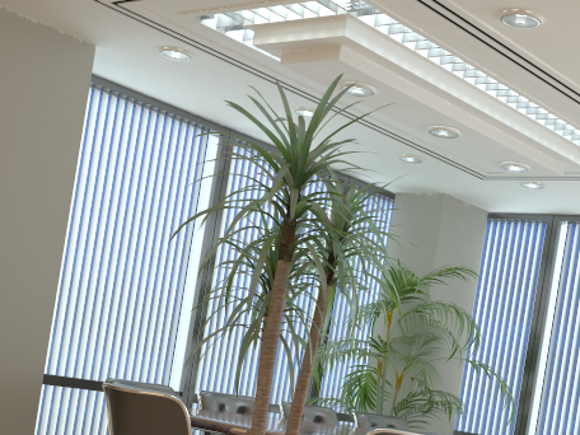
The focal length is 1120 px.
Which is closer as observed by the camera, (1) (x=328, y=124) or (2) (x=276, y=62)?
(2) (x=276, y=62)

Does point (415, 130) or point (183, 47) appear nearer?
point (183, 47)

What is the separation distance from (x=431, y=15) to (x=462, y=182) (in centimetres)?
434

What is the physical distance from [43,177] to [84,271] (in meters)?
1.34

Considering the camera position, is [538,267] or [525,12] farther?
[538,267]

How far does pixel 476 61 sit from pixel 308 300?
4370mm

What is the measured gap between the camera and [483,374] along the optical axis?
11.3 meters

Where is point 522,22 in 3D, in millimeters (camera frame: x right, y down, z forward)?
(1189, -986, 5887)

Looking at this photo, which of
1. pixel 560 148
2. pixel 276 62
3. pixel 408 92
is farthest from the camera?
pixel 560 148

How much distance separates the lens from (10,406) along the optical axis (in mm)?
7397

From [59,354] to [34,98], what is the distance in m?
2.11

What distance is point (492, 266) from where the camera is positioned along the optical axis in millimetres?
11497

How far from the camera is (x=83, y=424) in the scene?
28.9ft

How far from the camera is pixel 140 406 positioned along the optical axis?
18.7 ft

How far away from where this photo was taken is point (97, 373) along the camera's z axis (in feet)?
29.1

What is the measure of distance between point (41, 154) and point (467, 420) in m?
5.64

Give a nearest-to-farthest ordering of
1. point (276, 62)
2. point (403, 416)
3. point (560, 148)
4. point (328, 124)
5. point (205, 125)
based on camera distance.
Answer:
point (276, 62) < point (560, 148) < point (328, 124) < point (205, 125) < point (403, 416)

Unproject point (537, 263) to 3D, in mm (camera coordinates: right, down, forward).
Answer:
(2485, 461, 11219)

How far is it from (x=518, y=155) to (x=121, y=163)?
10.1 ft

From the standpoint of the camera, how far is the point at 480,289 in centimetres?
1161

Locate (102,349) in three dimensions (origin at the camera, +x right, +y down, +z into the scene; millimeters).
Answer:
(-1484, 1043, 8911)

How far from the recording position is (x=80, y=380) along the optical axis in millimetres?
8629

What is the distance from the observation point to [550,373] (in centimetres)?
1083
